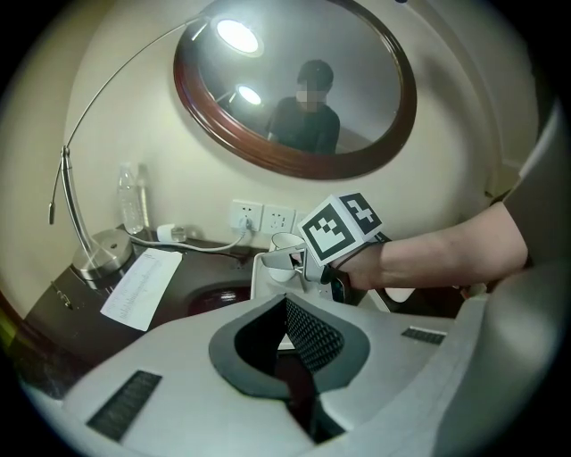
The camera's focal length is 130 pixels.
Of the pair the tray located at (264, 278) and the spot at pixel (210, 238), the one farther out is the spot at pixel (210, 238).
Seen from the camera, the cup located at (284, 243) lies at a depth of 29.3 cm.
Going straight from the cup located at (284, 243) to the tray located at (264, 278) covers 9.3 cm.
The spot at pixel (262, 179) appears at a camera distance of 35.9 cm.
The spot at pixel (290, 255) has a depth from the camera of 21.2 cm.
